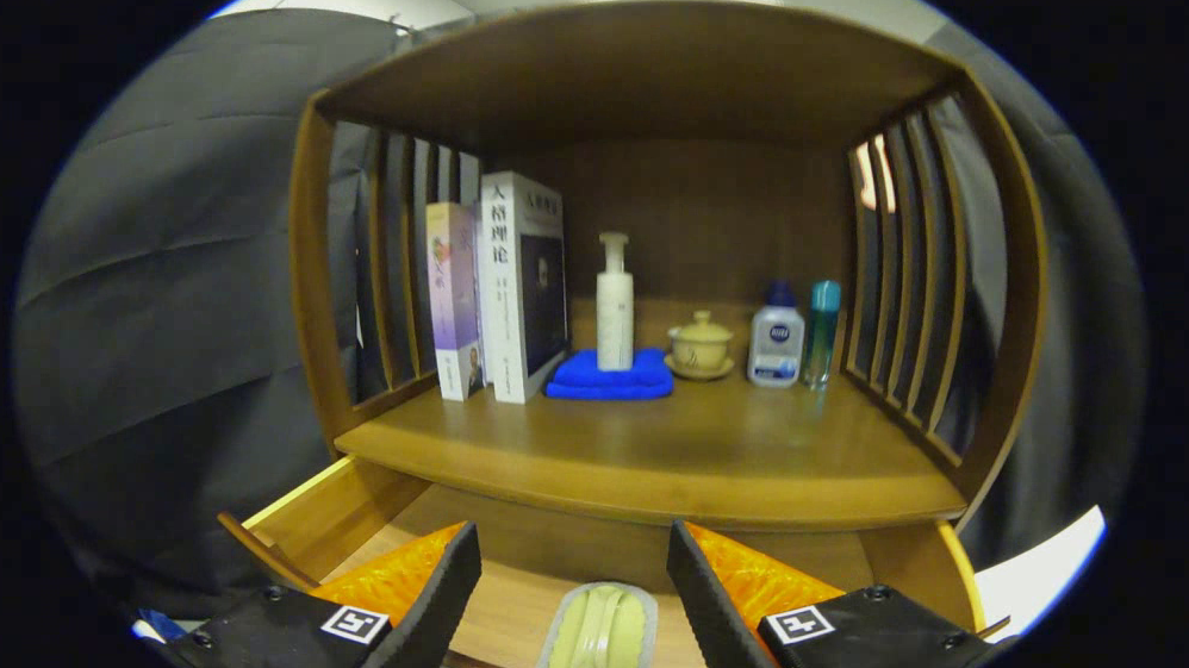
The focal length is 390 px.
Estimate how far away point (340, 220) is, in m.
0.76
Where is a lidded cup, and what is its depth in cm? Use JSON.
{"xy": [699, 347], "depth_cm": 43.8}
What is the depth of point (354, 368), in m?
0.83
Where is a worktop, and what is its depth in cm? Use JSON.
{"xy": [646, 455], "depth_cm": 29.6}
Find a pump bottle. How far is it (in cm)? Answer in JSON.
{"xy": [614, 300], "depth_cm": 44.7}
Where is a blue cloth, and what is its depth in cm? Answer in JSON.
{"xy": [607, 378], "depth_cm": 41.8}
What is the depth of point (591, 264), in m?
0.55
